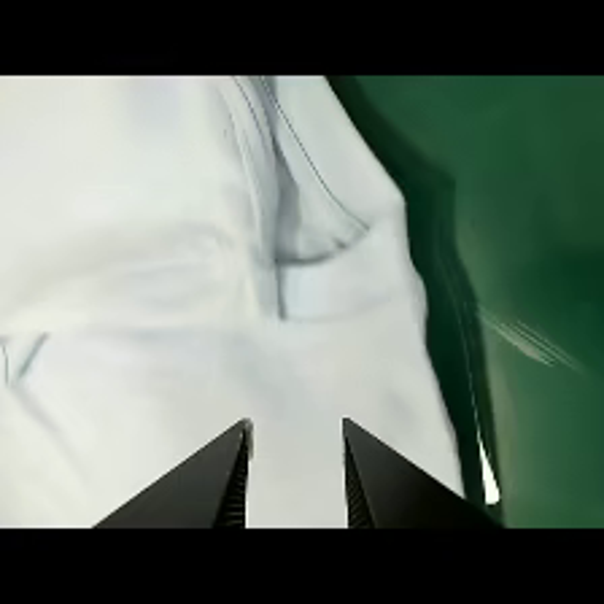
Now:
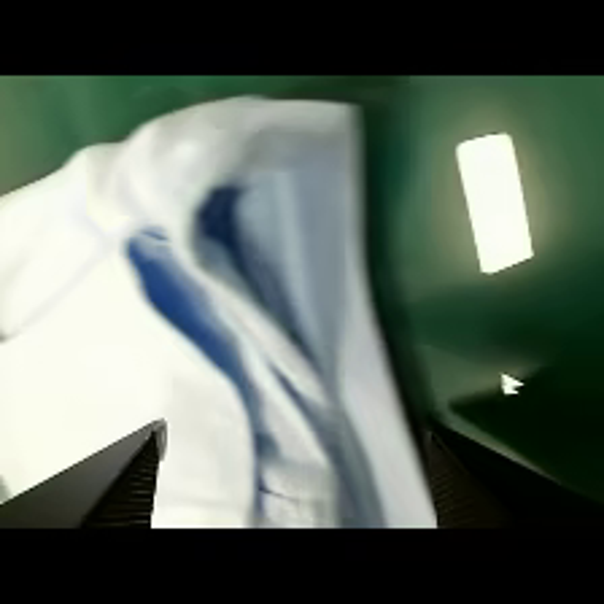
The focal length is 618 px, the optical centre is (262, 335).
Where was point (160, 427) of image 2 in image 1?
moved
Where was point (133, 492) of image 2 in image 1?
on the gripper
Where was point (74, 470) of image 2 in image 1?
on the gripper
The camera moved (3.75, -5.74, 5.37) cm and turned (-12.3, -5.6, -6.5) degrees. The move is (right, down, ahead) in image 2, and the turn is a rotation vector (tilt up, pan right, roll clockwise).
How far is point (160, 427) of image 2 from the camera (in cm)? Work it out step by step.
In image 1: it moved, so can't triangulate
Depth ≈ 19.1 cm
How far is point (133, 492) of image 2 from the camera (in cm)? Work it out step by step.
In image 1: it moves with the camera, so can't triangulate
Depth ≈ 16.7 cm
